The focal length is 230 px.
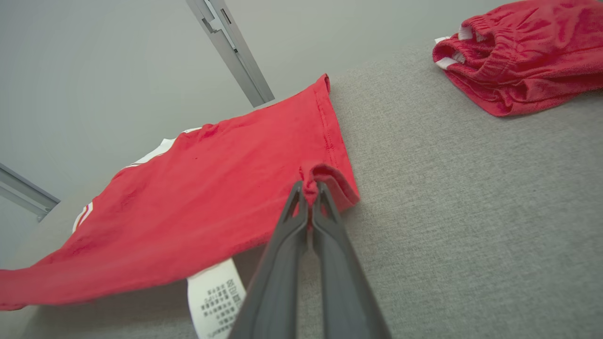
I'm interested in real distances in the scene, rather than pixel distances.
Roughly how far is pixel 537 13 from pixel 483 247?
0.20 metres

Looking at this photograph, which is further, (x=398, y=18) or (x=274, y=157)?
(x=398, y=18)

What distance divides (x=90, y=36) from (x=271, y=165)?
2.291ft

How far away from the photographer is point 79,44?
1.915ft

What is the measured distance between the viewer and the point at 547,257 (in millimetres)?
120

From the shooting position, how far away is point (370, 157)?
0.695 ft

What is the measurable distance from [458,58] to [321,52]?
0.45 meters

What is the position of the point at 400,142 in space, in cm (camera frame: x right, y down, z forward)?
(9.0, -2.4, 21.1)

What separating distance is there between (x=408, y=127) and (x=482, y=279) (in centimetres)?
13.8

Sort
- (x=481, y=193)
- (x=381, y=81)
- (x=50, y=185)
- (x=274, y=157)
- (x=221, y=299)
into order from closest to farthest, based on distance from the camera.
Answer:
1. (x=221, y=299)
2. (x=481, y=193)
3. (x=274, y=157)
4. (x=381, y=81)
5. (x=50, y=185)

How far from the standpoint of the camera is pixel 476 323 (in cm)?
11.6

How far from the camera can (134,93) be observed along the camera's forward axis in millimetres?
682

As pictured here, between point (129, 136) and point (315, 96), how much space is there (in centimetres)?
76.9

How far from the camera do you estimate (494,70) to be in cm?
17.6

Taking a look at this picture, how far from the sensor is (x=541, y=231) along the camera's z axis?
0.13m

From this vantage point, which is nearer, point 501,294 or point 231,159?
point 501,294

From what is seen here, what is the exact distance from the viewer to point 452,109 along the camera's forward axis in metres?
0.21

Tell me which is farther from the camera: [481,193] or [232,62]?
[232,62]

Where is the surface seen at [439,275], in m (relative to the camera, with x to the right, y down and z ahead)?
(0.082, 0.062, 0.135)

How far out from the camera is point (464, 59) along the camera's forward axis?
239mm

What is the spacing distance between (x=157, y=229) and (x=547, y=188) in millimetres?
330

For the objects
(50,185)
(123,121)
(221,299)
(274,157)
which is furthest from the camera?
(50,185)

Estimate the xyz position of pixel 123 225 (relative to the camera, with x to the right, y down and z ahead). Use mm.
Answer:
(-218, 69, 281)
